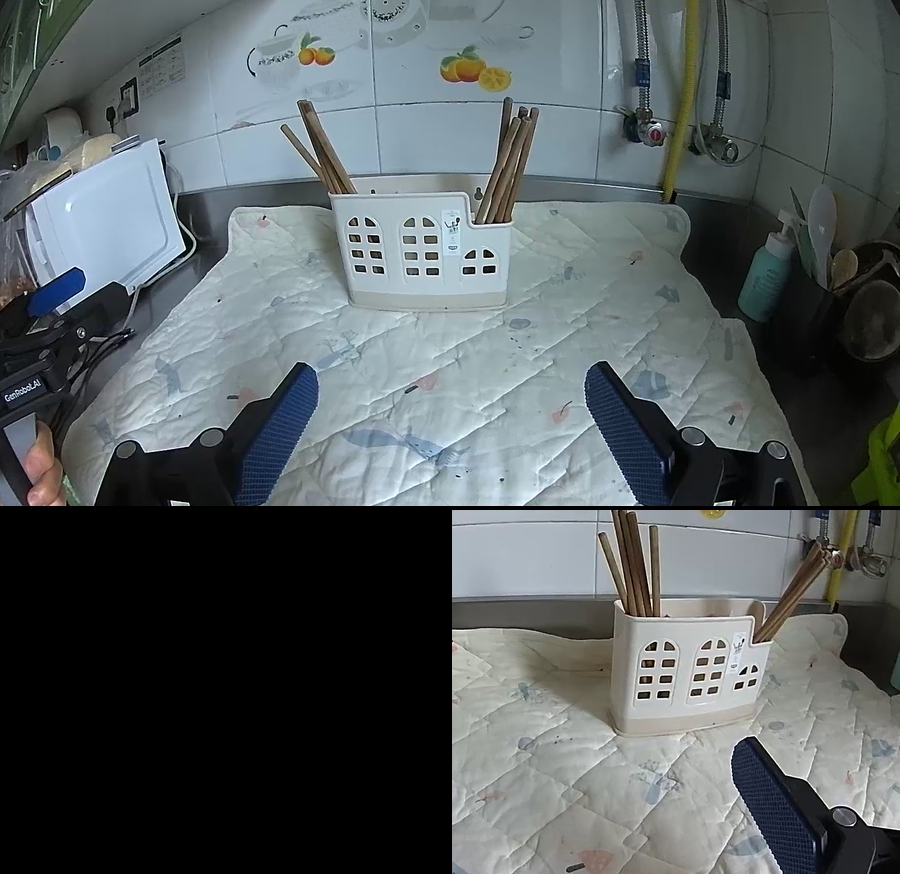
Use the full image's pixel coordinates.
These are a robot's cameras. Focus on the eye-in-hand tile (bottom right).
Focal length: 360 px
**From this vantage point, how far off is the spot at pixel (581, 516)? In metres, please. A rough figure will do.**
0.44

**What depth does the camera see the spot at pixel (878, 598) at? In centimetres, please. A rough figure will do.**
71

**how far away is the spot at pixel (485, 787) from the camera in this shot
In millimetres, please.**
297

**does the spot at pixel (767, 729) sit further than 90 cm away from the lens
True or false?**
false

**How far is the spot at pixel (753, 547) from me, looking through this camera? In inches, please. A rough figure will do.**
22

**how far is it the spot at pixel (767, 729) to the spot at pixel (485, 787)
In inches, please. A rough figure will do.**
13

